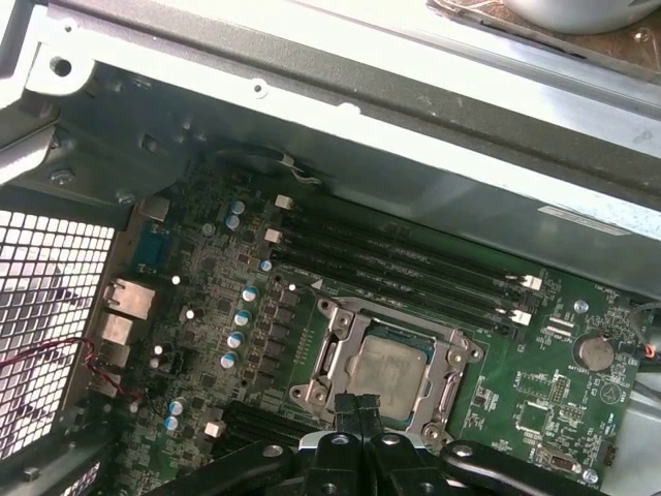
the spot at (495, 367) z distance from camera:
0.244 metres
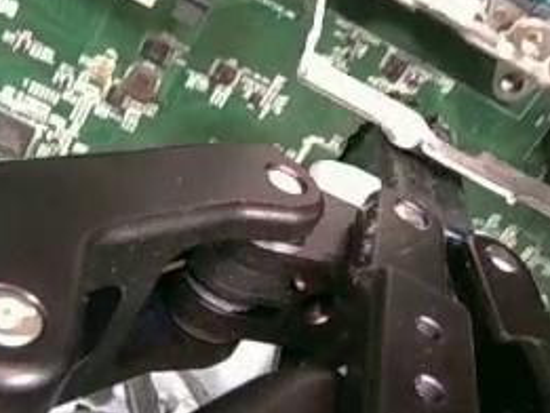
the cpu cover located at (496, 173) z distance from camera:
0.151 metres
